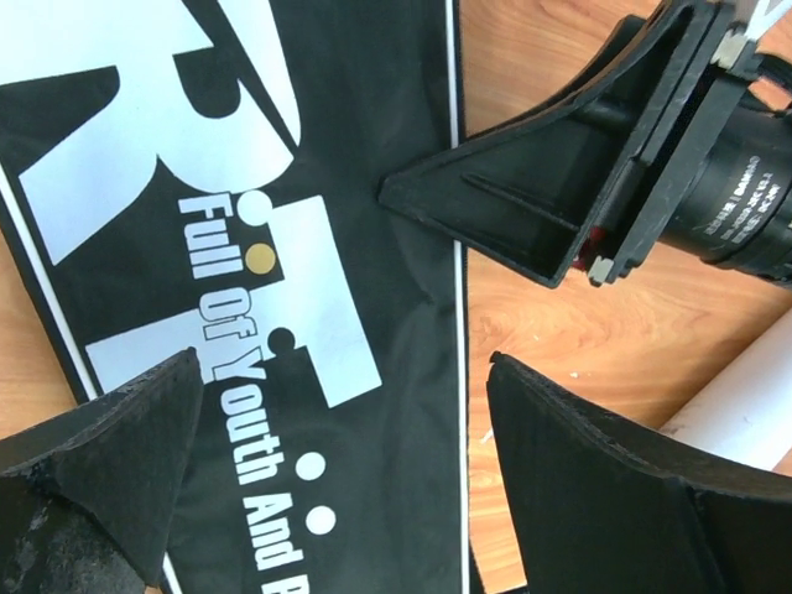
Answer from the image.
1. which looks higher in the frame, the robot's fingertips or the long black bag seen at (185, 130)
The long black bag seen at (185, 130)
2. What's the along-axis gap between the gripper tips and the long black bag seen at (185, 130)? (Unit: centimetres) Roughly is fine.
Roughly 9 cm
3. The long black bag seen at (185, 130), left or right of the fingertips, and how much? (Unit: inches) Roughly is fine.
2 in left
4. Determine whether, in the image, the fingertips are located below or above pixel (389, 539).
Above
